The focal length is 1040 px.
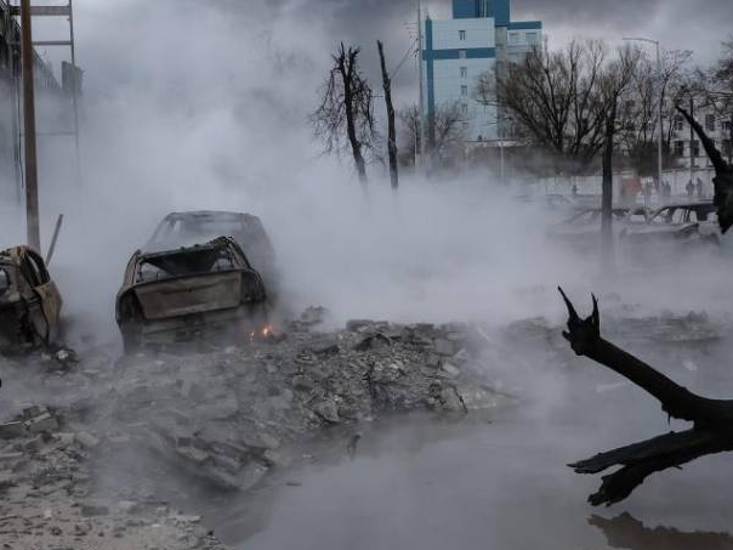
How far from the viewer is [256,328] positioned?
12.5m

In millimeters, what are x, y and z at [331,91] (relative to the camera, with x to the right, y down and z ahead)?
(-1006, -5350, 30844)

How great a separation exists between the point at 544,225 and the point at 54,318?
1219cm

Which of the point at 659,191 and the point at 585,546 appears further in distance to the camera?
the point at 659,191

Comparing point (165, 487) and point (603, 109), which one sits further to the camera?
point (603, 109)

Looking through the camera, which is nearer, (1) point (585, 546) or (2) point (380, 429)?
(1) point (585, 546)

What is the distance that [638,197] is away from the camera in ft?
149

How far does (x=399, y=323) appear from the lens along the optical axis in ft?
43.6

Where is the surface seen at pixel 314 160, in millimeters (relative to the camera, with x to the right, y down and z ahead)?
(-1403, -3102, 28702)

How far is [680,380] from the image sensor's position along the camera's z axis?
35.8 ft

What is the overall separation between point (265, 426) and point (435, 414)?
1.82 meters

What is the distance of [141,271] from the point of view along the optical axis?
44.1ft

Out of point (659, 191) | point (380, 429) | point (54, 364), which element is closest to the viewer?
point (380, 429)

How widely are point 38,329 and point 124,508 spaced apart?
5.69 m

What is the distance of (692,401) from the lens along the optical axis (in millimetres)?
5759

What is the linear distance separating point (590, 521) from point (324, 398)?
367 cm

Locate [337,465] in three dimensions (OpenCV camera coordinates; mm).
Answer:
(-234, 1575, 8552)

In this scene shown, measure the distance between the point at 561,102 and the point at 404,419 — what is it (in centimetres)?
4171

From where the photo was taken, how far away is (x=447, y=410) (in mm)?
10121

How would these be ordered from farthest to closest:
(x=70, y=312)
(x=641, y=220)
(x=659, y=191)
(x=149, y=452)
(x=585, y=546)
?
(x=659, y=191) > (x=641, y=220) > (x=70, y=312) > (x=149, y=452) > (x=585, y=546)

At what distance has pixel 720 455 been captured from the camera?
8096mm

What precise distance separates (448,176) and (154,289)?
687 inches

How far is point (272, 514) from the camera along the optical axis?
724cm
